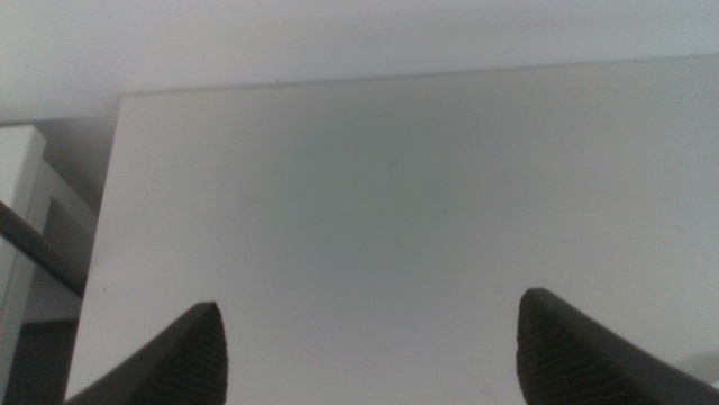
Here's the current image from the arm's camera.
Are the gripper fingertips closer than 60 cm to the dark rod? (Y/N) Y
